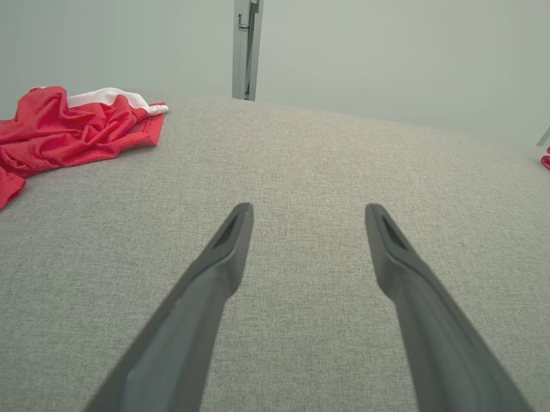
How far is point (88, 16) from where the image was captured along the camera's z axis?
0.65 meters

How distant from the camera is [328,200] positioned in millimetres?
269

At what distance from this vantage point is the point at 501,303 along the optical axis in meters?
0.21

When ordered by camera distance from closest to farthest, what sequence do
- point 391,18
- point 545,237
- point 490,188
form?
1. point 545,237
2. point 490,188
3. point 391,18

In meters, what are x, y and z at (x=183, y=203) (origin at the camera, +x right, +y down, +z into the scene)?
(-0.080, -0.002, 0.252)

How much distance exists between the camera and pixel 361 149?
0.35 metres

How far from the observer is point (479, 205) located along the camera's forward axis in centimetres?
29.2

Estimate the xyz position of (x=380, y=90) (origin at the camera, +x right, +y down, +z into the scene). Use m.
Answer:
(0.290, -0.321, 0.735)

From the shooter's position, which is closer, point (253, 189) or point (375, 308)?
point (375, 308)

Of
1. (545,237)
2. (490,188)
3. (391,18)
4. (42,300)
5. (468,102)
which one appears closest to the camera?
(42,300)

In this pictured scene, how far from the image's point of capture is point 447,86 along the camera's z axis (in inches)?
28.01

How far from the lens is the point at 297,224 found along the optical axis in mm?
246

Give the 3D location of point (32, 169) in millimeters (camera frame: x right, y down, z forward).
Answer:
(-218, -34, 262)

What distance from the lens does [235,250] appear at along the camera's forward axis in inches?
3.34

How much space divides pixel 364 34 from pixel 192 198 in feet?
2.12

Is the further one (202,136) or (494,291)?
(202,136)

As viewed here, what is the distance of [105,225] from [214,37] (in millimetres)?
611

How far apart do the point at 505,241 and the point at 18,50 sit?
1062 mm

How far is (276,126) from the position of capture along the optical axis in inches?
15.15

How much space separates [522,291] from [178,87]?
0.80 meters

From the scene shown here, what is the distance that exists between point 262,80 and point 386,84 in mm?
336

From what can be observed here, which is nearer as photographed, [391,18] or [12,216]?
[12,216]

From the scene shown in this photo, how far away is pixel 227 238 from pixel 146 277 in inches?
5.65
